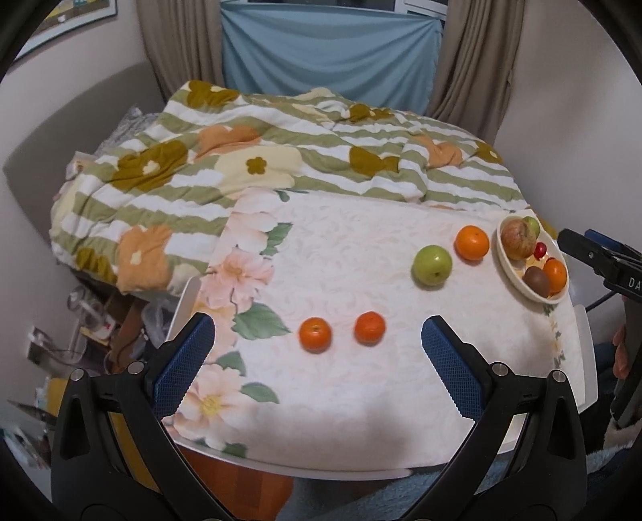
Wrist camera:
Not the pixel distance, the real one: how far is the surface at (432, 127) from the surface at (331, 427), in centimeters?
129.1 centimetres
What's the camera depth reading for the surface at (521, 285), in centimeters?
28.2 centimetres
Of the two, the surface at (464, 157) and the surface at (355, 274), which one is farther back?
the surface at (464, 157)
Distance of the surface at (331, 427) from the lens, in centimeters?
20.7 centimetres
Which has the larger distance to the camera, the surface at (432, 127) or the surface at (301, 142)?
the surface at (432, 127)
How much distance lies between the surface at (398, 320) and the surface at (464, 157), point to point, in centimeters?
92.7 centimetres
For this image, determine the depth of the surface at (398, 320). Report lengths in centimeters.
28.8 centimetres
